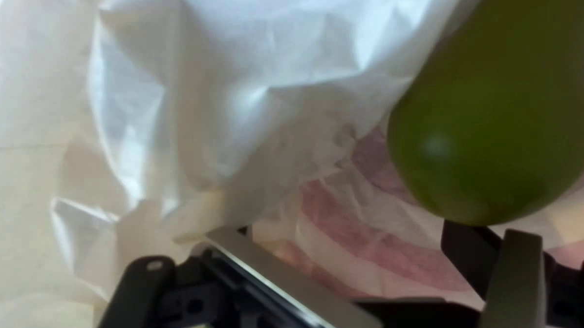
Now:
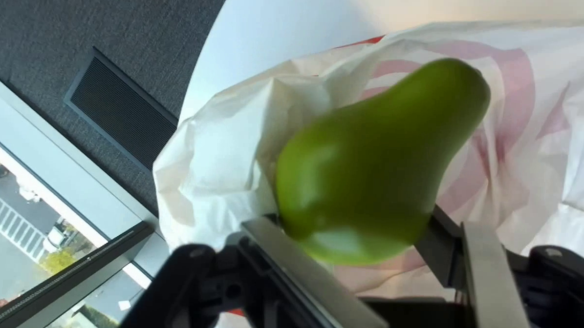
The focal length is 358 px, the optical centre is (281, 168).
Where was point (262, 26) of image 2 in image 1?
out of view
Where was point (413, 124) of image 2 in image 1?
moved
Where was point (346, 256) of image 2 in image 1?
moved
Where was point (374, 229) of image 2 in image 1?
moved
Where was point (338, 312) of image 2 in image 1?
on the gripper
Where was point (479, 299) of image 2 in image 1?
on the gripper
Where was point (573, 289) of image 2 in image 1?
on the gripper
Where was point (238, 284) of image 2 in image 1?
on the gripper
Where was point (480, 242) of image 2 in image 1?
on the gripper
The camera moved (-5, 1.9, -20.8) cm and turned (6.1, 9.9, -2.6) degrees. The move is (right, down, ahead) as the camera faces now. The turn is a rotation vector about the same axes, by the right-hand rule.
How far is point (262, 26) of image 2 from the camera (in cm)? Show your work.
In image 1: out of view, so can't triangulate
Estimated depth ≈ 37.9 cm
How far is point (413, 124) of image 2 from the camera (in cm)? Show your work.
In image 1: it moved, so can't triangulate
Estimated depth ≈ 13.0 cm
